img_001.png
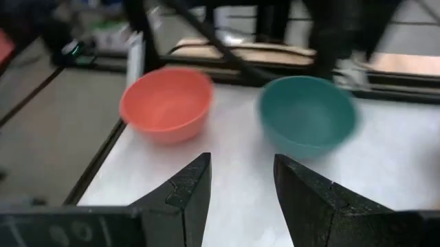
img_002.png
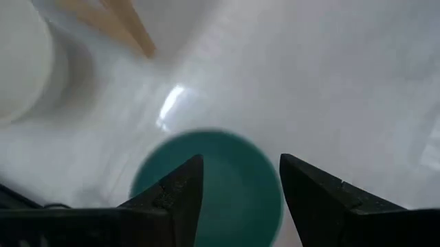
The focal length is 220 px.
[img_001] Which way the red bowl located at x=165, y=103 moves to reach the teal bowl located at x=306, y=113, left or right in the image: right.
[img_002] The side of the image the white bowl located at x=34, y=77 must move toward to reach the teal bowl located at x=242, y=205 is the right.
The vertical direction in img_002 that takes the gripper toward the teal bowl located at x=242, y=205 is down.
